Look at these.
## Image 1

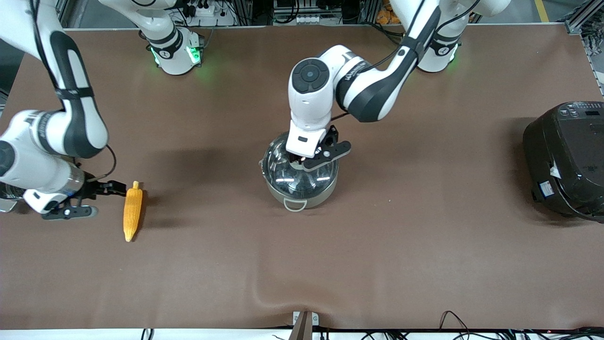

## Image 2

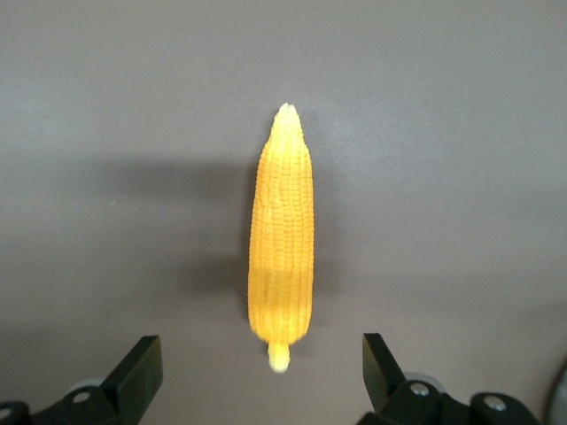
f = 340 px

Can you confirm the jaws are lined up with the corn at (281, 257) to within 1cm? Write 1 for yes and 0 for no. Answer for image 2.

0

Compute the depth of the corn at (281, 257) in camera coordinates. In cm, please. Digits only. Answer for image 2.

23.8

